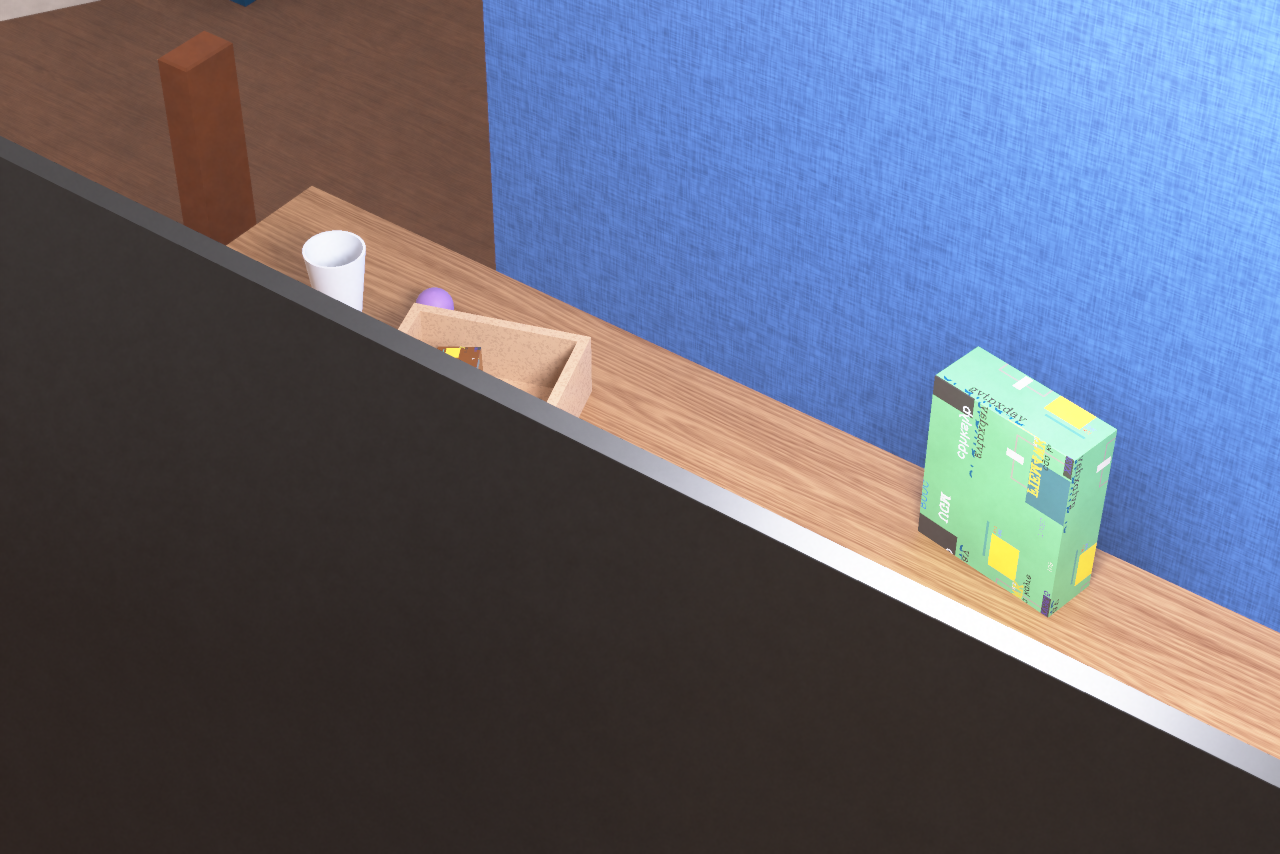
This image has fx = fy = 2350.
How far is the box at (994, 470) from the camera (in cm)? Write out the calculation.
Real size: about 18.8 cm
Edge pixels: (929, 431), (1098, 533)
Size in pixels = sqrt((1098 - 929)^2 + (533 - 431)^2) = 197 px
Distance = focal length * real size / size in pixels = 2350 * 18.8 / 197 = 224.3 cm
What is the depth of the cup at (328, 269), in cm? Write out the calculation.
Real size: about 6.1 cm
Edge pixels: (307, 268), (363, 271)
Size in pixels = sqrt((363 - 307)^2 + (271 - 268)^2) = 56 px
Distance = focal length * real size / size in pixels = 2350 * 6.1 / 56 = 256.0 cm
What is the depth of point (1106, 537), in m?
2.83
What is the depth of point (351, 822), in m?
2.11
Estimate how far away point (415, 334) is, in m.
2.52
